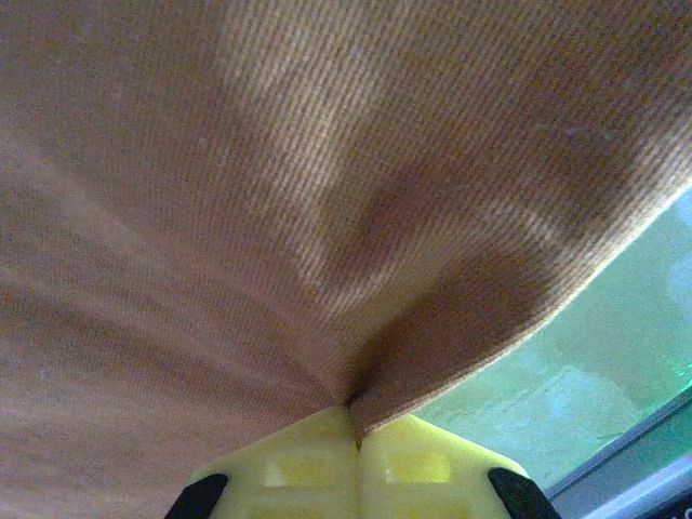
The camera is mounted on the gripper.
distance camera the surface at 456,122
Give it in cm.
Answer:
The surface at 456,122 sits about 5.9 centimetres away.
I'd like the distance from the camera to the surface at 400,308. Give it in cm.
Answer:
The depth is 7.8 centimetres.
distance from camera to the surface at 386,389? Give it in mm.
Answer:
I'd say 81 millimetres.
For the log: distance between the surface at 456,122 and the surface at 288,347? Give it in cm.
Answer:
~5.7 centimetres
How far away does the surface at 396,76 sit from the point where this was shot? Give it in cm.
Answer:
I'd estimate 5.7 centimetres.
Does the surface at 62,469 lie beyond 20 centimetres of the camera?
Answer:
no
